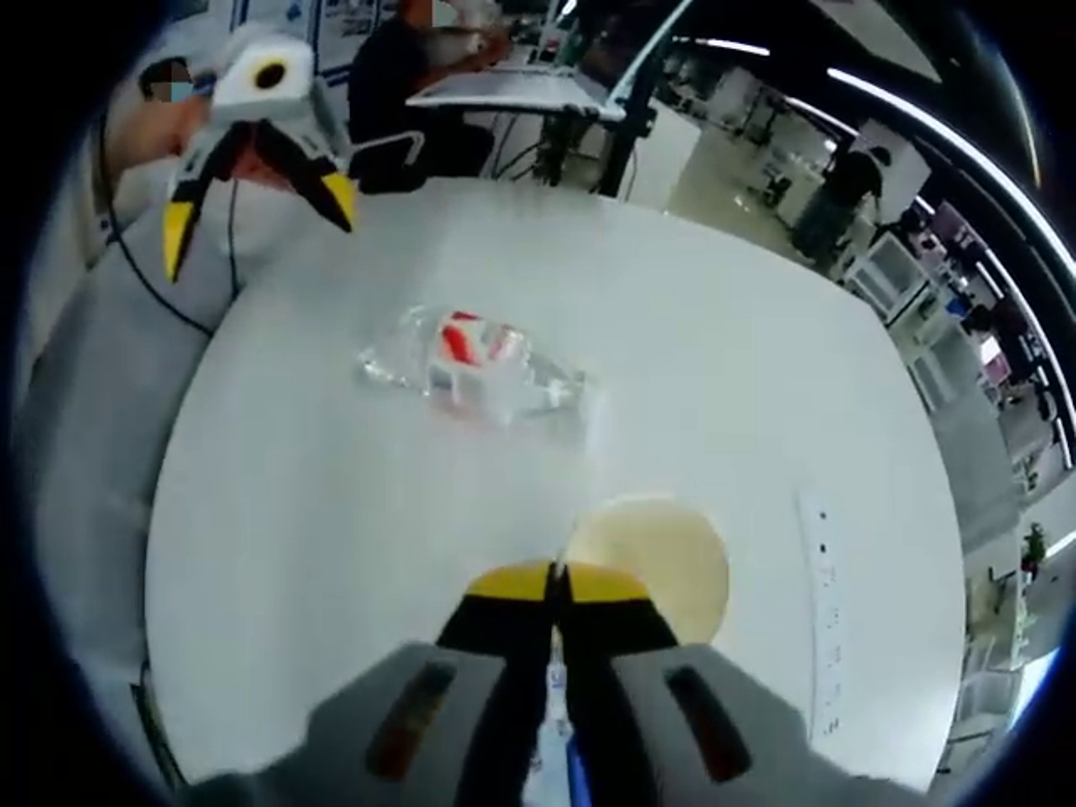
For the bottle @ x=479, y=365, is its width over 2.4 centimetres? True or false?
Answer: True.
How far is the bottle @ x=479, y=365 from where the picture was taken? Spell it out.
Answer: Twenty centimetres.
